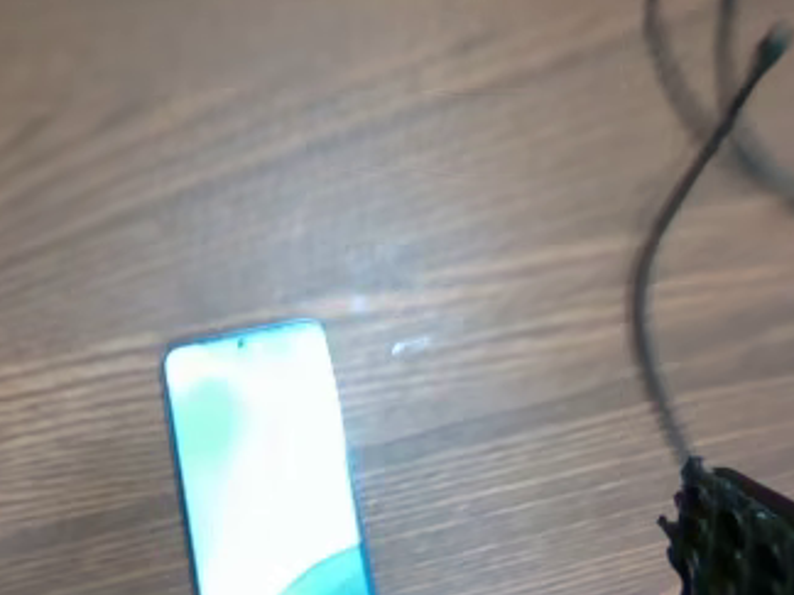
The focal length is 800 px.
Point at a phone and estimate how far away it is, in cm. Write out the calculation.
Pixel: (283, 569)
Opposite edges: (184, 515), (350, 485)
Apparent size = √((350 − 184)² + (515 − 485)²) = 169 px
Real size ≈ 7.4 cm
Depth = focal length × real size ÷ apparent size = 800 × 7.4 ÷ 169 = 35.0 cm
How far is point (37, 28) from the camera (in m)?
0.41
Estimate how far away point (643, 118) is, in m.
0.42
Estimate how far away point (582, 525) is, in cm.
36.3
